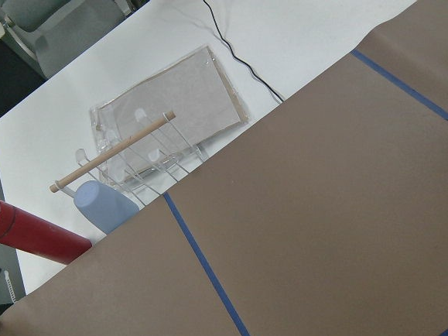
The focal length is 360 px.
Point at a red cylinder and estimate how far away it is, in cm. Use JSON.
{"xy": [6, 224], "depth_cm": 56.4}
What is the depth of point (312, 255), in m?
0.490
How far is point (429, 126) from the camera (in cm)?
51.0
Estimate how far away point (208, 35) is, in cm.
91.0
